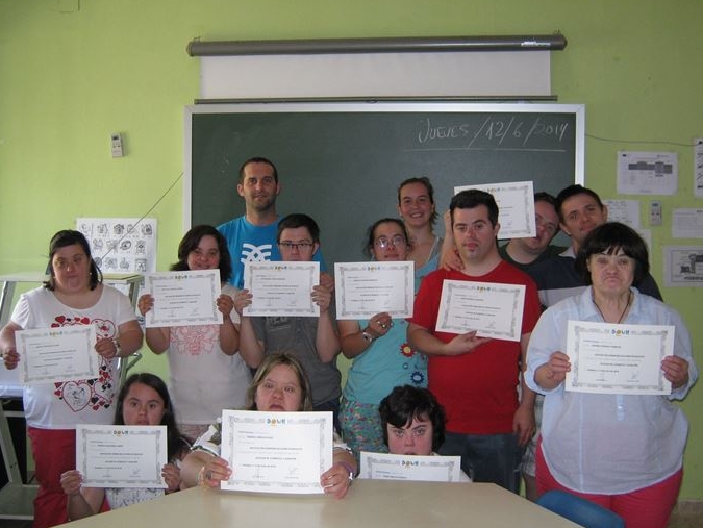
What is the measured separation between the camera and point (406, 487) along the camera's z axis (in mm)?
2123

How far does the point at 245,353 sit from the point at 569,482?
4.78 ft

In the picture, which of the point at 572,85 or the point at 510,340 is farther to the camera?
the point at 572,85

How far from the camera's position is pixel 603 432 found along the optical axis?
2.30m

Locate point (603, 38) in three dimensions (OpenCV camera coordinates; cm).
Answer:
(147, -132, 407)

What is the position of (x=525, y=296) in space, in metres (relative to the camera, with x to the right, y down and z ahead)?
(0.69, 0.13, 2.79)

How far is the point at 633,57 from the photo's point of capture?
4057 mm

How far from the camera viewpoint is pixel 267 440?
2018mm

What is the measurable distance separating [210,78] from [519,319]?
8.31 feet

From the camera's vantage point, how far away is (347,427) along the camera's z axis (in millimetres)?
3043

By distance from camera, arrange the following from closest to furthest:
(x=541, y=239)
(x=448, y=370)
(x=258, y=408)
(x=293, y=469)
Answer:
(x=293, y=469) → (x=258, y=408) → (x=448, y=370) → (x=541, y=239)

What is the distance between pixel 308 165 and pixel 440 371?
5.78 ft

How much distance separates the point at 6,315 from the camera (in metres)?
4.28

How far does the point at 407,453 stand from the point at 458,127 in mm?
2141

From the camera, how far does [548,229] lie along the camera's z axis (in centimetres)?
341

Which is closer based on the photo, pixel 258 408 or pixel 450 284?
pixel 258 408

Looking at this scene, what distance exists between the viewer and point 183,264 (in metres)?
3.20

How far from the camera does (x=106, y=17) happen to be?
14.4 feet

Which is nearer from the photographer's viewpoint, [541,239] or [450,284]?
[450,284]

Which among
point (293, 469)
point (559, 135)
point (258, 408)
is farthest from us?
point (559, 135)

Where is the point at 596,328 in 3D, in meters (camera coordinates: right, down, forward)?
(0.80, 0.21, 2.30)

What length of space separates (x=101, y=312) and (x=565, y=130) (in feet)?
8.77

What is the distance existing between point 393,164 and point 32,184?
2.30 meters
